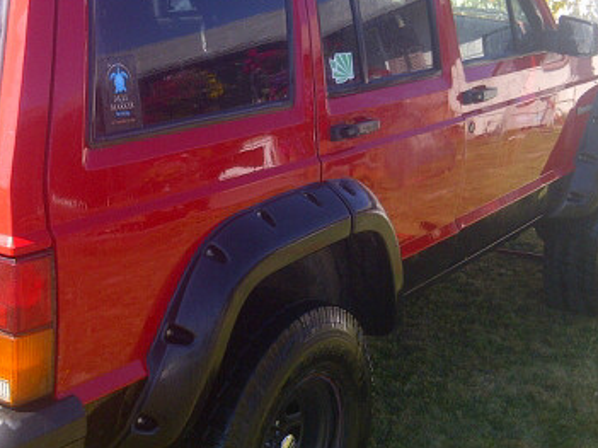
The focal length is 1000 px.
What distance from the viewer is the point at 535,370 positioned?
4689mm

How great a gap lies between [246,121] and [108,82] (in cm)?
53

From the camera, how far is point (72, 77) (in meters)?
2.23

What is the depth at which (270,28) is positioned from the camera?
288 centimetres

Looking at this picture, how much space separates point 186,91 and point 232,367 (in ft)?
2.50

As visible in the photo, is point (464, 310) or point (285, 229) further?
point (464, 310)

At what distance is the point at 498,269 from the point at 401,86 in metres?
2.71

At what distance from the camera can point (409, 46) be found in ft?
11.8

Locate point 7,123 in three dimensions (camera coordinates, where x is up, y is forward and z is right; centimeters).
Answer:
(22, 212, -63)

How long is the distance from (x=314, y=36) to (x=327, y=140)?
32cm

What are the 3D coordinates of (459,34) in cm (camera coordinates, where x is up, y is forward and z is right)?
(72, 392, 61)

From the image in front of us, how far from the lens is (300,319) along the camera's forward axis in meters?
2.90

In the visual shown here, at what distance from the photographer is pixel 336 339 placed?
9.89 ft

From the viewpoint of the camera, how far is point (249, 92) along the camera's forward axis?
9.18ft

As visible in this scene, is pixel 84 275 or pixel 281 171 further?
pixel 281 171

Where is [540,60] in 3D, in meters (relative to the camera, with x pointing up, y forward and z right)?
(0.71, 4.48, 1.05)

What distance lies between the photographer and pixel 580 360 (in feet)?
15.9

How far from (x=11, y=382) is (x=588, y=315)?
3.84m

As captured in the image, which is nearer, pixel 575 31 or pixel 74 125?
pixel 74 125

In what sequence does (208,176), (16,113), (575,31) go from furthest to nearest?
1. (575,31)
2. (208,176)
3. (16,113)

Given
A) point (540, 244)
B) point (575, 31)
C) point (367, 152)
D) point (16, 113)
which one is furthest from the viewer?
point (540, 244)

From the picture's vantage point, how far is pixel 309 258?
3175mm

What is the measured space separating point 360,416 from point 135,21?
1.54 metres
